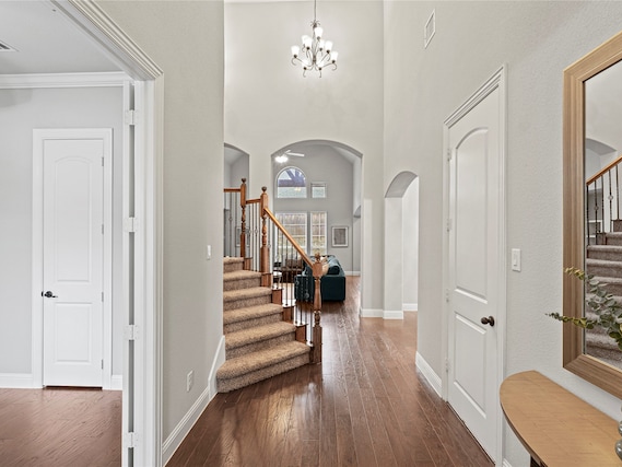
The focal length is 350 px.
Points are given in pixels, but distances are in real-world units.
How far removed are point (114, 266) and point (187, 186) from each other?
1377mm

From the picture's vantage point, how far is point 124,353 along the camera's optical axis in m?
2.13

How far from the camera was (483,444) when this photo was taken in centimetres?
244

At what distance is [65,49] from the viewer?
289 cm

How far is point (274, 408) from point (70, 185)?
112 inches

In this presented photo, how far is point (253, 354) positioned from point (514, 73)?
11.0 feet

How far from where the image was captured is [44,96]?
11.3ft

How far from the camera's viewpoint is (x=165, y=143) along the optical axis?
91.4 inches

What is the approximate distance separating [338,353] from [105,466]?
109 inches

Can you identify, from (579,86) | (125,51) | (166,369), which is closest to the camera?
(579,86)

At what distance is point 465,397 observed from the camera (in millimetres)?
2769

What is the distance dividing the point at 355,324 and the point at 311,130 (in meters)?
3.61

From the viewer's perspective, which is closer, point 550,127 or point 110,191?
point 550,127

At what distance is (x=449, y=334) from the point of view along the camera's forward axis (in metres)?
3.08

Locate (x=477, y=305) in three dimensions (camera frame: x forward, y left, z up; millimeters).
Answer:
(2553, -1200, -521)

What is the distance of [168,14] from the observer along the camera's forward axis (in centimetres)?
234

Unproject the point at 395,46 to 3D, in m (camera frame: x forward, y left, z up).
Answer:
(5.46, -1.30, 2.88)

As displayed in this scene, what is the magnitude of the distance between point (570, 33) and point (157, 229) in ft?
7.71

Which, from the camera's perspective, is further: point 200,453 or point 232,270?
point 232,270

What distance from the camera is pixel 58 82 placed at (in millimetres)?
3405

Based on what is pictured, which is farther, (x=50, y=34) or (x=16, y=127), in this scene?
(x=16, y=127)

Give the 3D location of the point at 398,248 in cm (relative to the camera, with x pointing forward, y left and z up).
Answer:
(648, -160, -28)

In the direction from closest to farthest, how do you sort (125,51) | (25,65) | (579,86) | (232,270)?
1. (579,86)
2. (125,51)
3. (25,65)
4. (232,270)
